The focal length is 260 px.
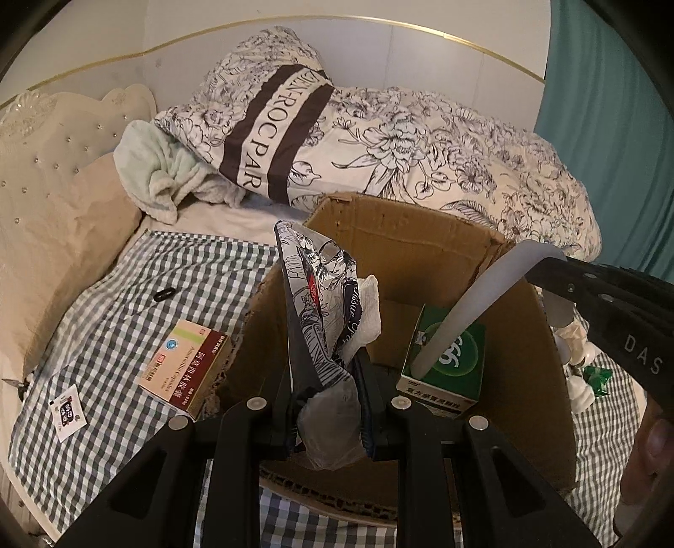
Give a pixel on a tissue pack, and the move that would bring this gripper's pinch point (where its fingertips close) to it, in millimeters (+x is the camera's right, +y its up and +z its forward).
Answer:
[324, 304], offset (-1, 29, -23)

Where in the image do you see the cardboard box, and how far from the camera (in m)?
[421,252], 0.293 m

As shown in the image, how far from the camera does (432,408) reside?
213 mm

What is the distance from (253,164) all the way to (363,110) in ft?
0.75

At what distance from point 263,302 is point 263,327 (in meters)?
0.02

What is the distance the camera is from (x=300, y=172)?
0.38 meters

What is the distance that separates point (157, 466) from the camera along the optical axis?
4.7 centimetres

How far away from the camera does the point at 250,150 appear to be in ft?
1.22

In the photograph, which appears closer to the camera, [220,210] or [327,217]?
[327,217]

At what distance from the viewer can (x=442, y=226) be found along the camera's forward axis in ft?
0.86

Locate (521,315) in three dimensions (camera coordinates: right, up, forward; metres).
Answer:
(0.189, -0.026, 0.201)

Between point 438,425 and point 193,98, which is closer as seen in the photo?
point 438,425

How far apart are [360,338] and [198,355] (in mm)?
219

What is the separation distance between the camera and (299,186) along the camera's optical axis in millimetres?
395

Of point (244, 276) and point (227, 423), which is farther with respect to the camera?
point (244, 276)

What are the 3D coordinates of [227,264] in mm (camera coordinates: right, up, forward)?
(-155, 39, 383)

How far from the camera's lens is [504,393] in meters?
0.19

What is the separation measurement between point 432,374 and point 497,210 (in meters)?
0.39

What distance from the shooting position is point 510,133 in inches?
20.45
